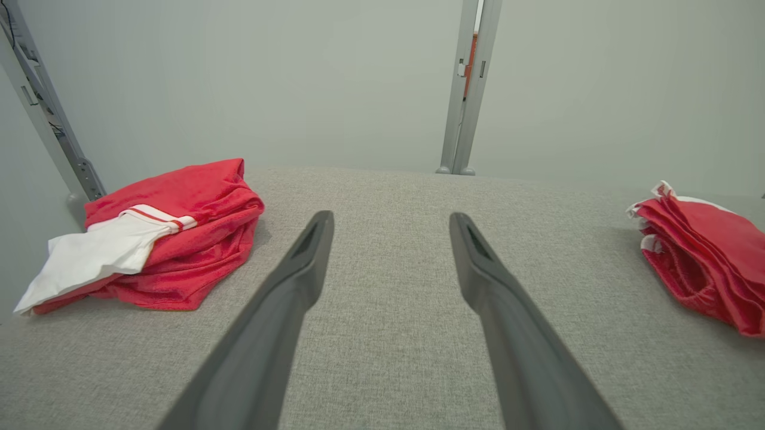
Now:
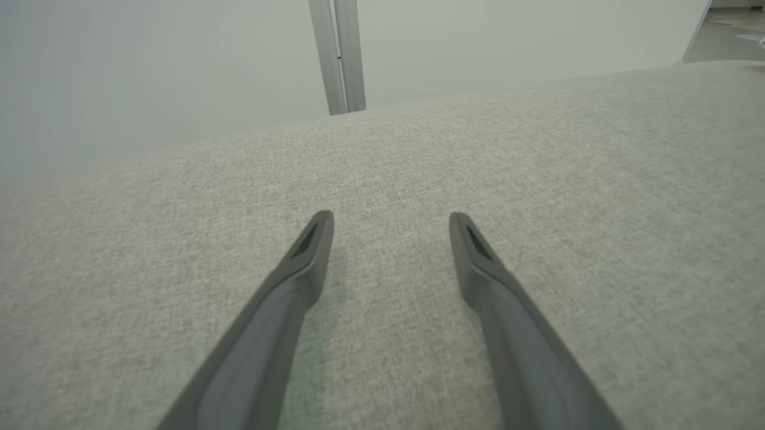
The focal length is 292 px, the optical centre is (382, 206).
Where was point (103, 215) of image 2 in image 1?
[365, 200]
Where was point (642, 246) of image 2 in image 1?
[582, 268]
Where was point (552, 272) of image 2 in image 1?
[540, 264]
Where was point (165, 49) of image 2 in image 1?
[356, 107]
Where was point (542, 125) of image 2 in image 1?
[571, 213]
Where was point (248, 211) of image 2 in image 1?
[426, 214]
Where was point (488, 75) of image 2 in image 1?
[574, 166]
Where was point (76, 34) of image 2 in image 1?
[312, 89]
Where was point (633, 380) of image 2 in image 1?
[551, 293]
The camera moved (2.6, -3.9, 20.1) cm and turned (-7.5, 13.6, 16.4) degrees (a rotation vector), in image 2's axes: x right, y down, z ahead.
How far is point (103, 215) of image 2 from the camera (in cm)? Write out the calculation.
Match in image 1: (365, 200)
Lens distortion: too large to triangulate
Depth ≈ 13.7 cm
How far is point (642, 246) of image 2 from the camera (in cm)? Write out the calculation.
Match in image 1: (582, 268)
Lens distortion: small
With the camera's turn undone = (582, 268) rotated by (7.5, -13.6, -16.4) degrees = (495, 182)
Shift in x = 495 - 642 = -147 px
Pixels from centre = 495 - 382 = 113 px
Depth = (focal length * move right - pixels from centre * move ahead) / shift = (292 * 2.6 - 113 * 20.1) / (-147) = (759.2 - 2271.3) / (-147) = -1512.1 / (-147) = 10.3 cm
